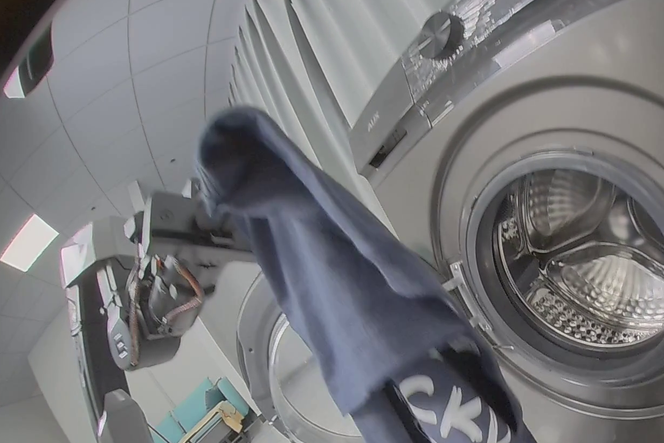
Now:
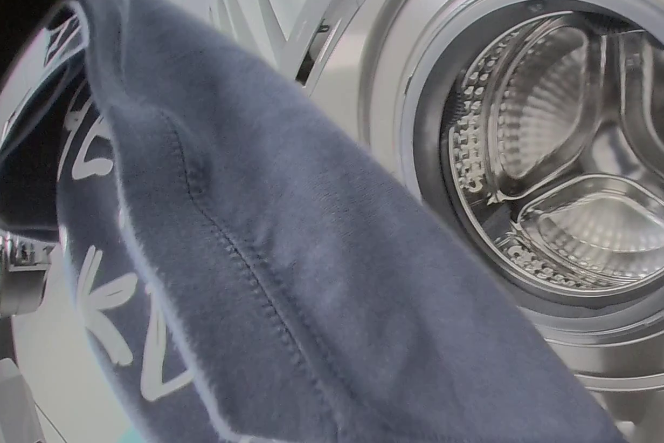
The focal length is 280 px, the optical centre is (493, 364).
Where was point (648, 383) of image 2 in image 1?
[635, 414]
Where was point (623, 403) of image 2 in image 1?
[620, 427]
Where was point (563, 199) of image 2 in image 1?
[582, 257]
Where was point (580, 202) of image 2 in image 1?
[595, 260]
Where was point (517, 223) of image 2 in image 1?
[544, 270]
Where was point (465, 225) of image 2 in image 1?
[508, 292]
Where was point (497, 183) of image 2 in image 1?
[529, 239]
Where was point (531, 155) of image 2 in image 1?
[557, 219]
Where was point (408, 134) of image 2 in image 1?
[472, 235]
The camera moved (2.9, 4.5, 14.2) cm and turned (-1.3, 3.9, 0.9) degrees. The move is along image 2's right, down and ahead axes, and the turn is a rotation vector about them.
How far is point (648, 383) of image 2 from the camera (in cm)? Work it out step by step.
In image 1: (635, 414)
Lens distortion: too large to triangulate
Depth ≈ 27.1 cm
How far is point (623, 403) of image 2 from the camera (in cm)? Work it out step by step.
In image 1: (620, 427)
Lens distortion: too large to triangulate
Depth ≈ 30.9 cm
